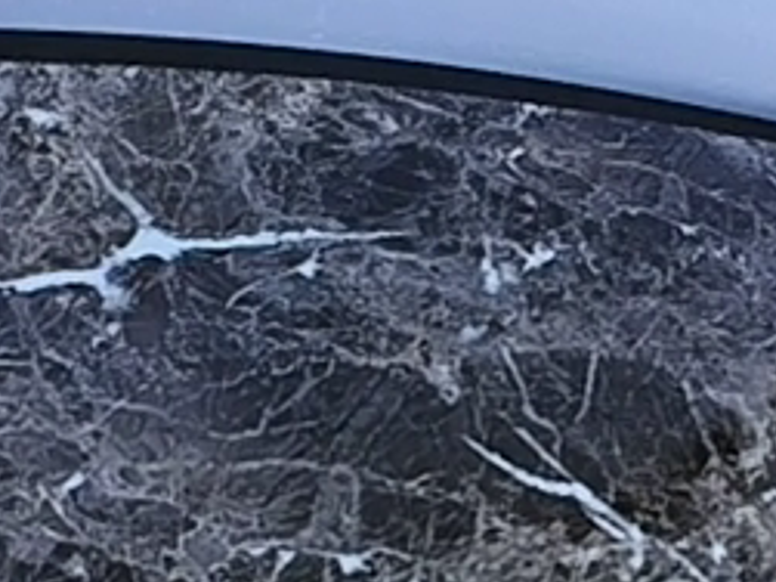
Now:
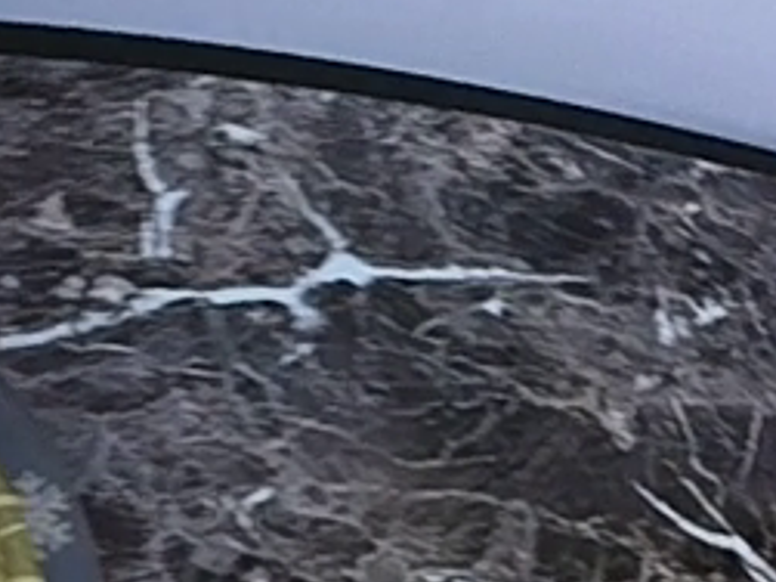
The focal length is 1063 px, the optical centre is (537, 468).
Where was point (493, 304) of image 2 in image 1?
[307, 267]
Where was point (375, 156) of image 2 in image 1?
[181, 127]
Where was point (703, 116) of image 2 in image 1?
[526, 59]
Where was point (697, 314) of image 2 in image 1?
[524, 259]
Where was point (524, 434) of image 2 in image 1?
[344, 396]
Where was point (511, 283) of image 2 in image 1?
[326, 243]
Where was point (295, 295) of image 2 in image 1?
[102, 276]
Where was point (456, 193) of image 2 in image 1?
[265, 157]
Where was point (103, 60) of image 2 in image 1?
out of view
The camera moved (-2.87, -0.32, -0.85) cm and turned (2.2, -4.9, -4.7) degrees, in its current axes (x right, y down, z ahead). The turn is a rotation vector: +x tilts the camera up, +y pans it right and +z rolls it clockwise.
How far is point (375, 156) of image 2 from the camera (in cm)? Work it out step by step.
In image 1: (181, 127)
Lens distortion: too large to triangulate
Estimated depth ~ 39.3 cm
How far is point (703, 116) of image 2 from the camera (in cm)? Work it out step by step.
In image 1: (526, 59)
Lens distortion: too large to triangulate
Estimated depth ~ 50.6 cm
